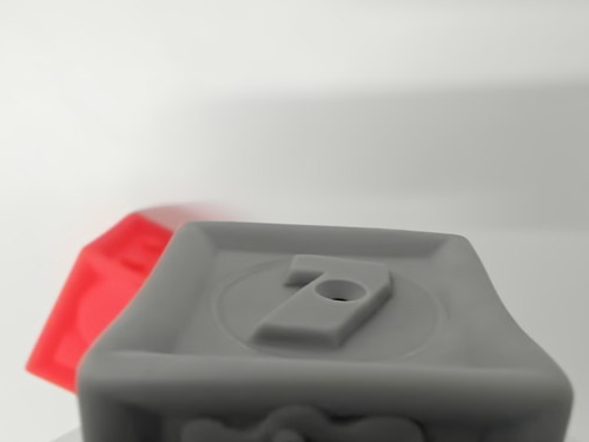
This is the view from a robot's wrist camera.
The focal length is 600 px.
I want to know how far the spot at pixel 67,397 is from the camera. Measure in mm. It's 286 millimetres away.
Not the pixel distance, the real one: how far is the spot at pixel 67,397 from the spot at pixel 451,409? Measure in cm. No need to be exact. I'd say 26 centimetres.
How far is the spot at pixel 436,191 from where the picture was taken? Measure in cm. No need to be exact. Close to 25 centimetres.
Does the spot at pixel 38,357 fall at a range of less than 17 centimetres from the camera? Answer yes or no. No.
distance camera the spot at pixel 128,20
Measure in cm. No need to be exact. Somewhere near 24 centimetres.
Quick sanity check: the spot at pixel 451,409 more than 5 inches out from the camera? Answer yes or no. No.
